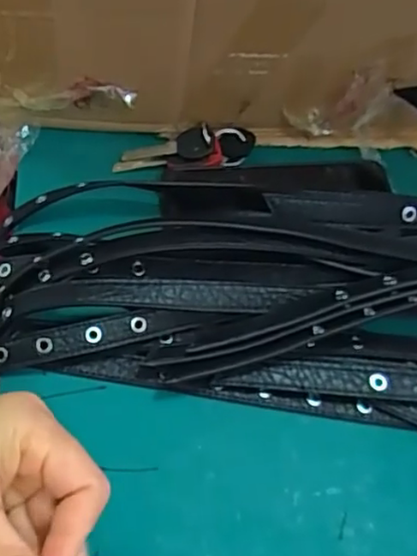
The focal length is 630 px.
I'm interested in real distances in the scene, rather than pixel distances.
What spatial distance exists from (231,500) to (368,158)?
0.283 metres

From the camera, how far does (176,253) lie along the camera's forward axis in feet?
1.361

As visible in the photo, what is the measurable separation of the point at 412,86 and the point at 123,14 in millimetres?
211

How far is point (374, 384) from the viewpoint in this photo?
39.6 cm

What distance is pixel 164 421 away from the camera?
382mm

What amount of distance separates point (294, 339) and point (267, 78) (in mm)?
186

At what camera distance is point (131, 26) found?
39.5cm

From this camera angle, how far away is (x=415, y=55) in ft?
1.432

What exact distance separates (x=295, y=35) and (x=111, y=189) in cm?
16.0

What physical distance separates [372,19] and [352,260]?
15.1cm

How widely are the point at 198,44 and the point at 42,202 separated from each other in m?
0.152

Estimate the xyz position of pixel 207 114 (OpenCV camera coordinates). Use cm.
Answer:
(-0.3, -12.4, 47.7)

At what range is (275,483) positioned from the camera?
1.214ft

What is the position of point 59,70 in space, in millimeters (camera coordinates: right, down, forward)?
(-106, -146, 430)

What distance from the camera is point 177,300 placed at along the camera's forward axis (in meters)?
0.392

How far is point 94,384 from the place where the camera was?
38.6 centimetres

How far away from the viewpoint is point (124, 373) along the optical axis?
0.393 meters

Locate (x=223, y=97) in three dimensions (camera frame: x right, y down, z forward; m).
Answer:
(0.009, -0.132, 0.462)
